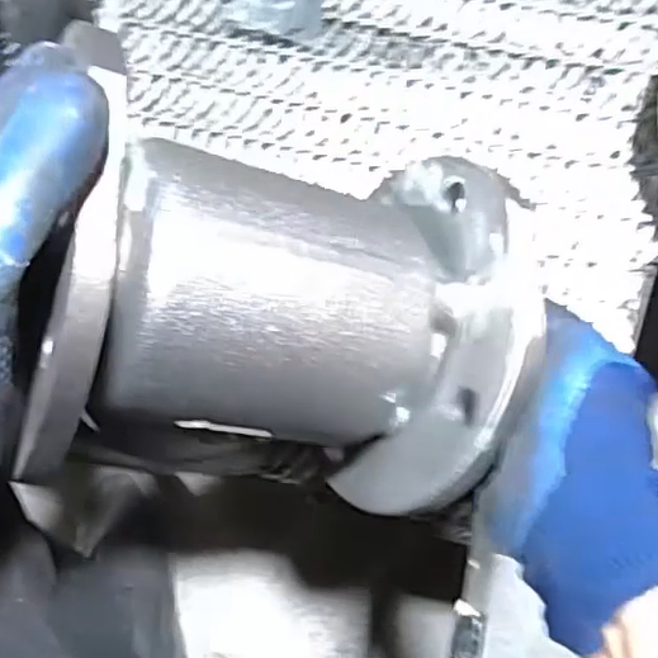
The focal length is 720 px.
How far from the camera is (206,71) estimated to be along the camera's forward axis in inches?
19.81

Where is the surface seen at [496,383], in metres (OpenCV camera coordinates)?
(0.069, 0.025, 0.315)

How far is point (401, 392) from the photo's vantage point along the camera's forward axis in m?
0.329

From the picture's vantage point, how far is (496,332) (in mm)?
322

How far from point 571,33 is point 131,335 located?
373 mm

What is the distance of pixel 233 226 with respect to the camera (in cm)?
27.6

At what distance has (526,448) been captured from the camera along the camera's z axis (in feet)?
0.973

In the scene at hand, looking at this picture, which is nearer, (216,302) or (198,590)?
(216,302)

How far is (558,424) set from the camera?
28.6 centimetres

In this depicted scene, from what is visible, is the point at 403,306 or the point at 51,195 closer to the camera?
the point at 51,195

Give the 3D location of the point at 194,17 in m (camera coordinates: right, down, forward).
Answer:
(-0.093, -0.204, 0.509)

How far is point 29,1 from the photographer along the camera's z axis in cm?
57.7

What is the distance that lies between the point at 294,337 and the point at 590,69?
315 mm

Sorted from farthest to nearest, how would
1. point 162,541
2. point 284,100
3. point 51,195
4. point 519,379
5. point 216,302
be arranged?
1. point 162,541
2. point 284,100
3. point 519,379
4. point 216,302
5. point 51,195

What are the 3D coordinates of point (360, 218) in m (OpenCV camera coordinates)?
(0.012, -0.045, 0.323)

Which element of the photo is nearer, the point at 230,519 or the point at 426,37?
the point at 426,37

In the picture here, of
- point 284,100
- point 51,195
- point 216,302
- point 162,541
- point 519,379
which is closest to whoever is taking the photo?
point 51,195

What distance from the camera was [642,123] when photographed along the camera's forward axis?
19.30 inches

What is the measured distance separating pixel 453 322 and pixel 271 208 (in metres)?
0.101

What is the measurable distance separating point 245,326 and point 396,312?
69mm

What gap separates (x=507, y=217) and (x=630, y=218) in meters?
0.186

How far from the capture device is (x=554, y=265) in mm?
485

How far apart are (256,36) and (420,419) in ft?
0.966
